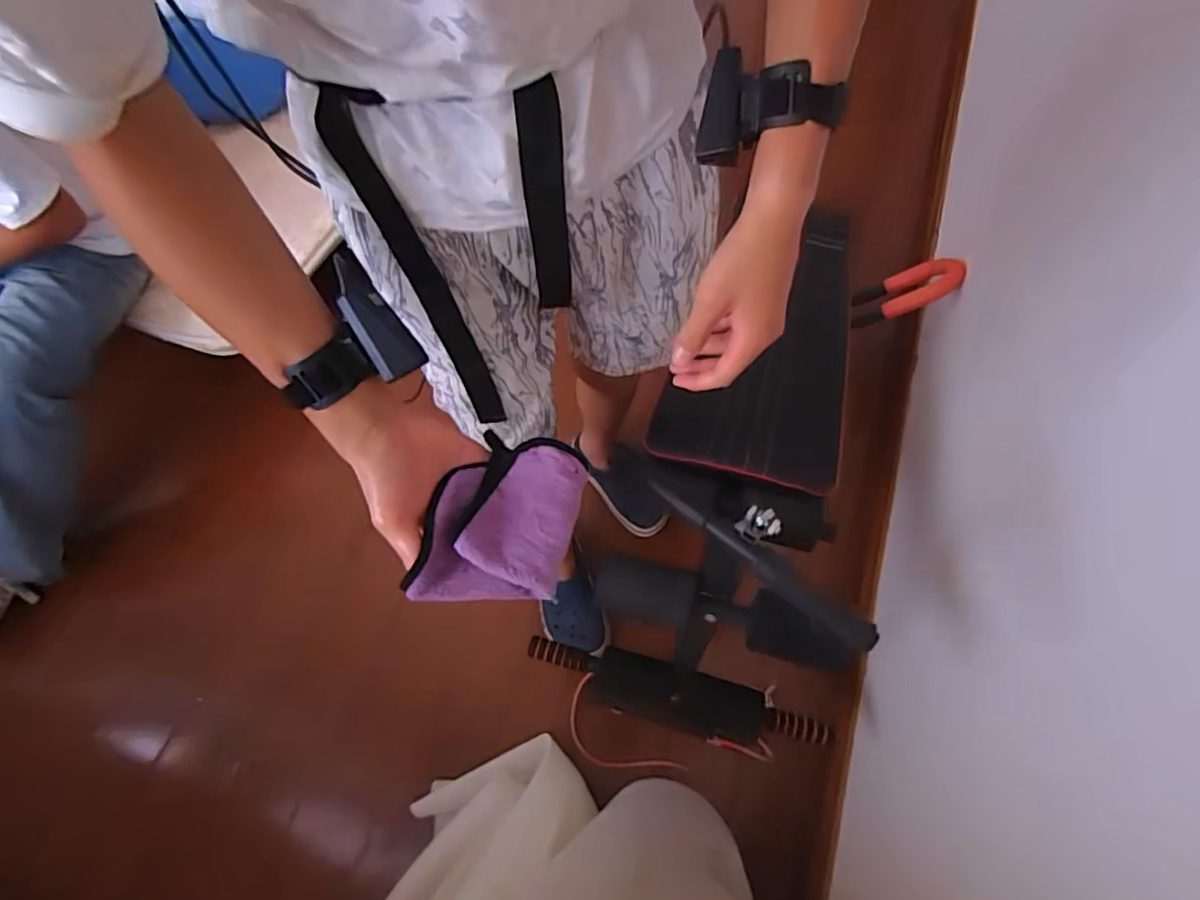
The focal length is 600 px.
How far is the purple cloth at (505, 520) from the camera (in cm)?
46.6
